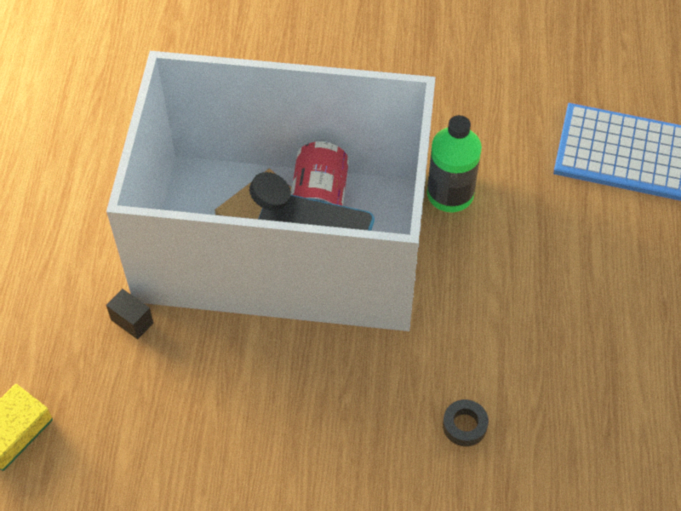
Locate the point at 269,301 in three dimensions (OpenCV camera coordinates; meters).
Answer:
(-0.094, 0.061, 1.601)

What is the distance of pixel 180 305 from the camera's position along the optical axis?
164.0 cm

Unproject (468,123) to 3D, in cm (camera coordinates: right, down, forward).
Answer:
(17.1, -17.7, 161.1)

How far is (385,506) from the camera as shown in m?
1.49

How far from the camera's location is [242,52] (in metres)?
1.89

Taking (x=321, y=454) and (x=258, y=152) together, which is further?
(x=258, y=152)

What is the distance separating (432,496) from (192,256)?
42.5 centimetres

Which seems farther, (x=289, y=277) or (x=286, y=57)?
(x=286, y=57)

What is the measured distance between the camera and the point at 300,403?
156.8 cm

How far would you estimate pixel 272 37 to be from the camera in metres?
1.91

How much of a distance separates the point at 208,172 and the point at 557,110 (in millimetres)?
537

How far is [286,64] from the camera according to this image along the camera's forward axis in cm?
158.7

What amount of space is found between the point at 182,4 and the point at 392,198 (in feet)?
1.66

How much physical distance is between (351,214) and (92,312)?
14.96 inches

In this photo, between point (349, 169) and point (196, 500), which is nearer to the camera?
point (196, 500)

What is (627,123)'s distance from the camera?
1.79 m

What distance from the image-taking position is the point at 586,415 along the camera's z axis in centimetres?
155.8

